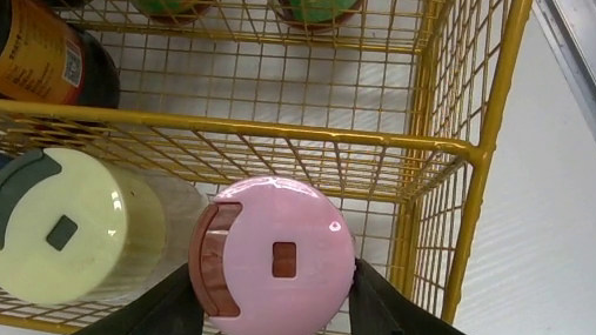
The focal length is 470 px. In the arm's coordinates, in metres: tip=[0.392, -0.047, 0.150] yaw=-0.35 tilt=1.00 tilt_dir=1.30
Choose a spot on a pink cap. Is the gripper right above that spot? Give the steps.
Pink cap: pixel (272, 248)
Going straight down, the gripper lands at: (277, 270)
Gap right in the picture ≈ 0.003 m
Gap up in the picture ≈ 0.006 m
Picture right, in the arm's axes = (cos(yaw), sin(yaw)) = (cos(-0.35), sin(-0.35)) = (0.939, -0.343)
Picture up, in the arm's axes = (-sin(yaw), cos(yaw)) = (0.343, 0.939)
Move = gap right · picture right + gap up · picture up = 0.003 · (0.939, -0.343) + 0.006 · (0.343, 0.939) = (0.005, 0.005) m
Target = tip + move = (0.392, -0.047) + (0.005, 0.005) = (0.397, -0.042) m
Distance to move = √(0.005² + 0.005²) = 0.007 m
Lined up (within 0.02 m)? 0.007 < 0.02, so yes
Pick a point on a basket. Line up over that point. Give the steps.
Basket: pixel (379, 109)
Going straight down, the gripper lands at: (277, 270)
Gap right in the picture ≈ 0.041 m
Gap up in the picture ≈ 0.091 m
Picture right, in the arm's axes = (cos(yaw), sin(yaw)) = (cos(-0.35), sin(-0.35)) = (0.939, -0.343)
Picture up, in the arm's axes = (-sin(yaw), cos(yaw)) = (0.343, 0.939)
Move = gap right · picture right + gap up · picture up = 0.041 · (0.939, -0.343) + 0.091 · (0.343, 0.939) = (0.070, 0.071) m
Target = tip + move = (0.392, -0.047) + (0.070, 0.071) = (0.462, 0.024) m
Distance to move = √(0.070² + 0.071²) = 0.100 m
Lined up already (within 0.02 m)? 0.100 ≥ 0.02, so no
